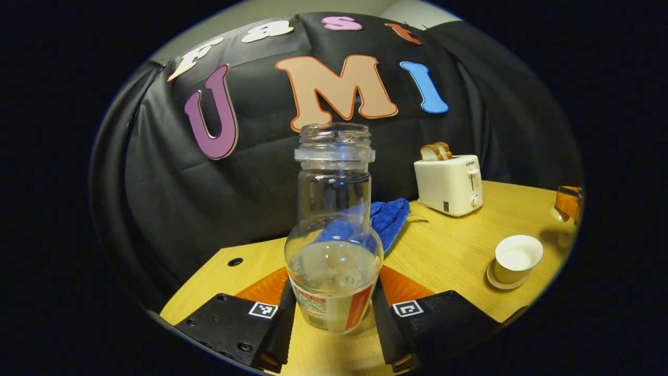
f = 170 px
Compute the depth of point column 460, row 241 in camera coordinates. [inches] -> Depth: 8.9 inches.
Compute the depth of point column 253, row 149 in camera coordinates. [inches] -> Depth: 16.8 inches.
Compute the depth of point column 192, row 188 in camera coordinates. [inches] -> Depth: 16.7 inches.
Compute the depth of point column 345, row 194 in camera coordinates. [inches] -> Depth: 3.0 inches.
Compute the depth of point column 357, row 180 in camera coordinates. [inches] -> Depth: 3.0 inches.
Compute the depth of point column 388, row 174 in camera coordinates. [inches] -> Depth: 19.2 inches.
